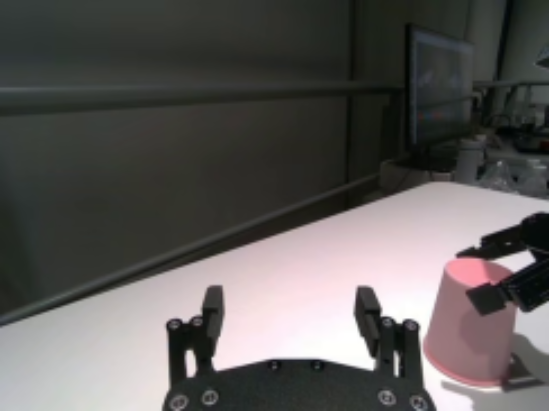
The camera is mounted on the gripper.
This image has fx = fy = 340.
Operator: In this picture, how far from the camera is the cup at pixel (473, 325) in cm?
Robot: 24.9 cm
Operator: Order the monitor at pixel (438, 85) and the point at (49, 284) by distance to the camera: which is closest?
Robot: the point at (49, 284)
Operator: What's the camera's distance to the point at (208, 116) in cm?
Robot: 96.0 cm
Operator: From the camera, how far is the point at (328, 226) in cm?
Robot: 57.8 cm
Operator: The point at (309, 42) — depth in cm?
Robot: 120.4 cm
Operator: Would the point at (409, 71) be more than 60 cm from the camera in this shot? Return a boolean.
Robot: true
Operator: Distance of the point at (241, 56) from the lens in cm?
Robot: 101.5 cm
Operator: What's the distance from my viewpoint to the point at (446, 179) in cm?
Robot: 113.6 cm
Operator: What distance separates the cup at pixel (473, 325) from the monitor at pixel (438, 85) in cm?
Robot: 109.7 cm
